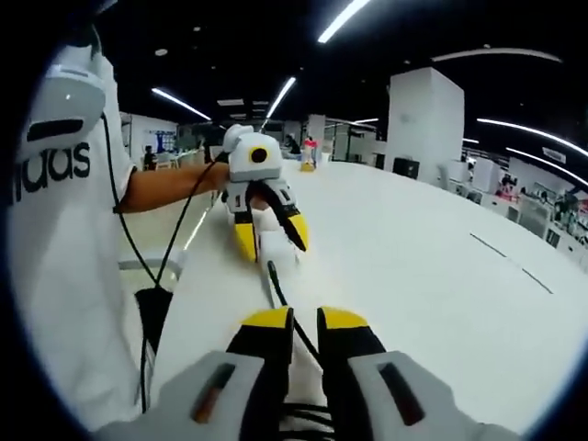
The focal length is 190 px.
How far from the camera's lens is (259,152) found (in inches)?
9.26

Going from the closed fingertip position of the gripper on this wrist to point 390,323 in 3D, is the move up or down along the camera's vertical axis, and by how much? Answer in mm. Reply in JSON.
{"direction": "down", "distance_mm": 39}

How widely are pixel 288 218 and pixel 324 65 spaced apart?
422.8cm

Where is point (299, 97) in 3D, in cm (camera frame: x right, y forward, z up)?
(-18.2, 492.8, 379.7)

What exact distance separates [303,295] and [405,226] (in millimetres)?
299

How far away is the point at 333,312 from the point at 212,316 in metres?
0.119

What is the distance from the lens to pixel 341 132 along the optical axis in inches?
249.14

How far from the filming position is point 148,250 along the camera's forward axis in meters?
0.350

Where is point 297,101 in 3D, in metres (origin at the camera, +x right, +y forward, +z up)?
(-0.250, 5.258, 3.892)

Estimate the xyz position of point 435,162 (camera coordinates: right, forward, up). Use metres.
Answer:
(2.138, 2.523, 1.014)

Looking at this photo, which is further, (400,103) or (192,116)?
(192,116)

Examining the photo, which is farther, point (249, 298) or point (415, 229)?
point (415, 229)

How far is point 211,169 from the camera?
31.6 cm

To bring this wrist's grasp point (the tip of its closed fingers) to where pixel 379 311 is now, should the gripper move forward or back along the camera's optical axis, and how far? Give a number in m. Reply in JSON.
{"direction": "forward", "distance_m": 0.041}

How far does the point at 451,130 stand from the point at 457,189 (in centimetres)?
123.0

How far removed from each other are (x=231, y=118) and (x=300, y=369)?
7062mm

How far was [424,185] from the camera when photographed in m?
1.058

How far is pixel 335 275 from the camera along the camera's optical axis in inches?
8.89

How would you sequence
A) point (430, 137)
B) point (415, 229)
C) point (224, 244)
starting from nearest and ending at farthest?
point (224, 244) → point (415, 229) → point (430, 137)

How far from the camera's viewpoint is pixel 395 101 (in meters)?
2.858

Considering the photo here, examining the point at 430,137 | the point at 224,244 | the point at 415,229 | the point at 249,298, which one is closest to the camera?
the point at 249,298

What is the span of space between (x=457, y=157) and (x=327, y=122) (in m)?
4.878

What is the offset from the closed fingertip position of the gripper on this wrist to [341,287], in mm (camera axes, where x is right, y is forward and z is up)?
(29, 77, -15)

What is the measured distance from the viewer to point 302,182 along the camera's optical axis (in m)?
0.745

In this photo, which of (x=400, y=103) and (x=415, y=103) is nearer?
(x=415, y=103)

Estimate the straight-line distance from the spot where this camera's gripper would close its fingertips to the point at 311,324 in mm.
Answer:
44

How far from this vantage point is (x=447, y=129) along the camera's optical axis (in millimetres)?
2337
